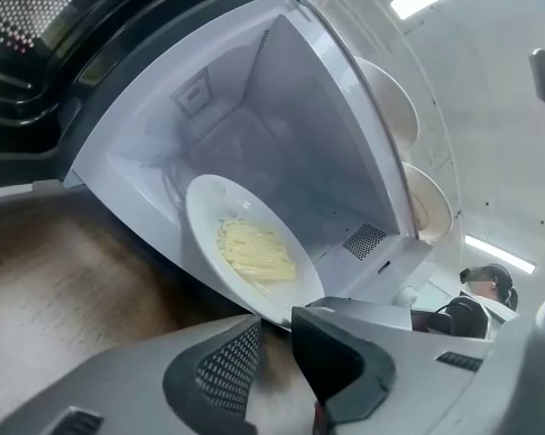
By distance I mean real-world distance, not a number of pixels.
1. Compute the norm of the vector from the point at column 336, row 114 to the point at column 224, row 155.
0.274 meters
2. How much farther from the camera is the point at column 336, row 114 than the point at column 141, row 334?
0.067 meters
3. Tell me the distance from the viewpoint to the point at column 224, row 155.
0.359 meters
4. Quick one: depth of the point at column 291, row 139?
0.333 meters
